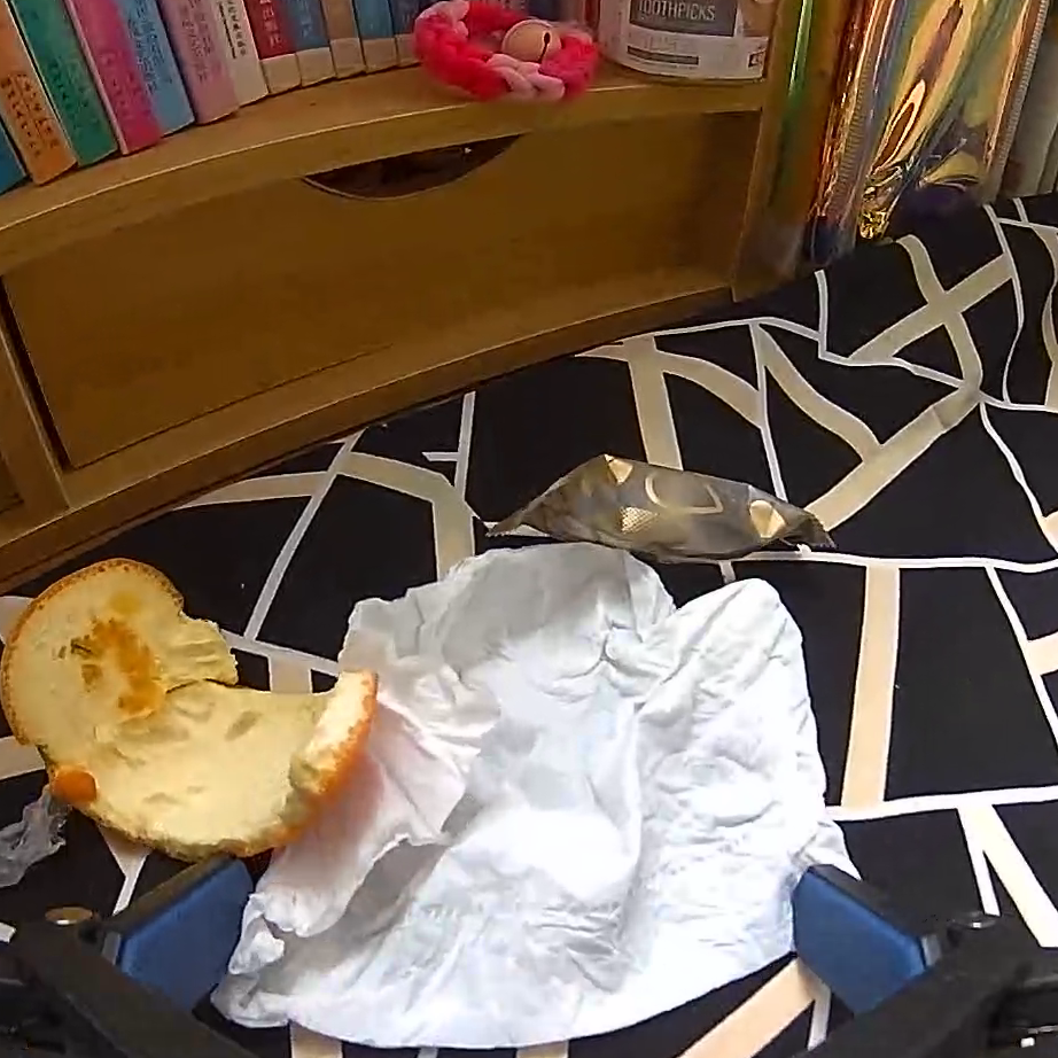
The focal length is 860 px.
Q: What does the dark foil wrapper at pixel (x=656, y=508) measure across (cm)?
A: The true width of the dark foil wrapper at pixel (x=656, y=508) is 2.1 cm.
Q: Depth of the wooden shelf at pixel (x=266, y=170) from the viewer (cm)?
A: The estimated depth of the wooden shelf at pixel (x=266, y=170) from the camera is 17.0 cm.
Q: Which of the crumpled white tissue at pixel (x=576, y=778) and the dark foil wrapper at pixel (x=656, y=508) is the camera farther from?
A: Of the crumpled white tissue at pixel (x=576, y=778) and the dark foil wrapper at pixel (x=656, y=508), the one farther from the camera is the dark foil wrapper.
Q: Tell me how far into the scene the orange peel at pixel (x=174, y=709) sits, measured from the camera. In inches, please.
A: The distance between the lens and the orange peel at pixel (x=174, y=709) is 6.2 in.
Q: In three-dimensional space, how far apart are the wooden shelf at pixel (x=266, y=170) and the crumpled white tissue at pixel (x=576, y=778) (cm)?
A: The wooden shelf at pixel (x=266, y=170) and the crumpled white tissue at pixel (x=576, y=778) are 15.3 cm apart.
